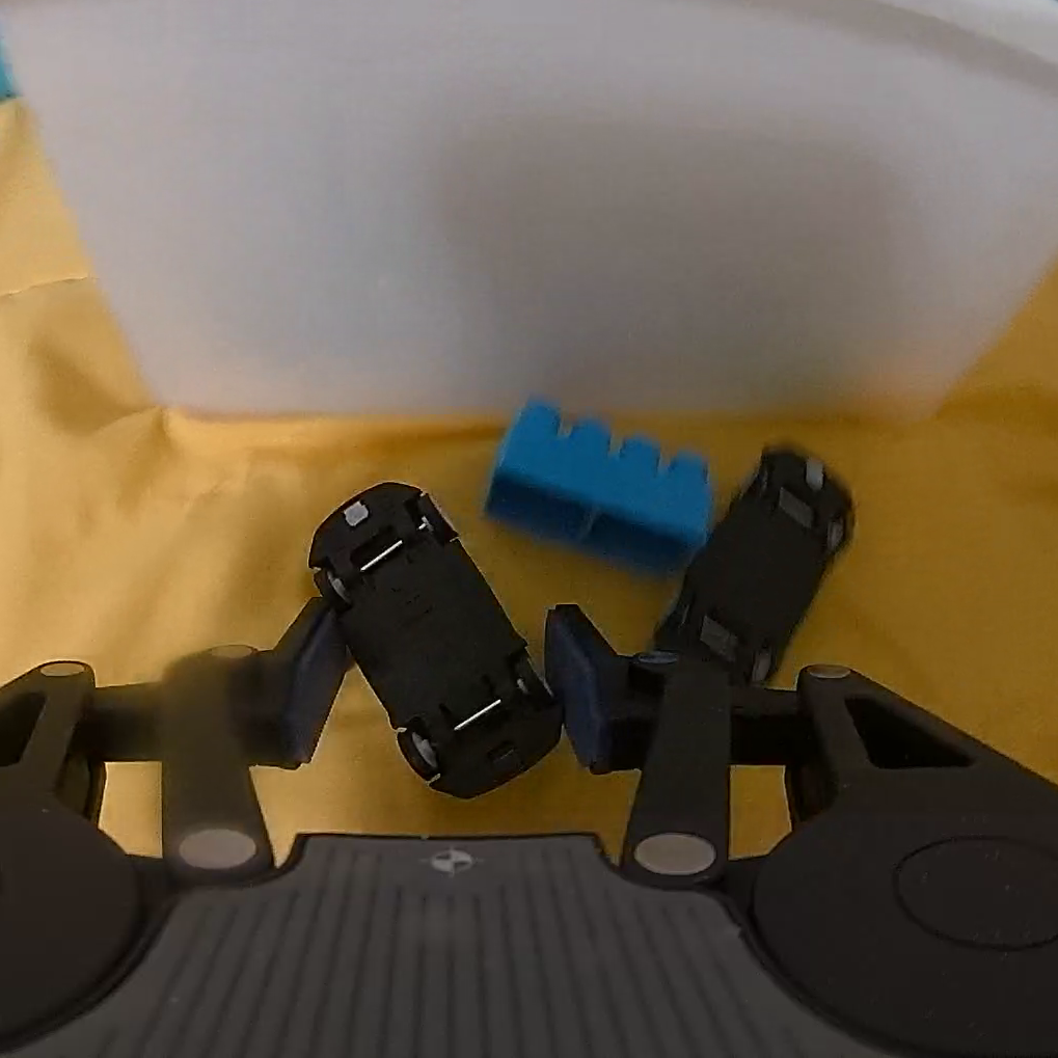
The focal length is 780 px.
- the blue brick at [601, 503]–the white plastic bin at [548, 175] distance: 7.2cm
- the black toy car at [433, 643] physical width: 2.8cm
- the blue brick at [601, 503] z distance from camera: 16.7cm
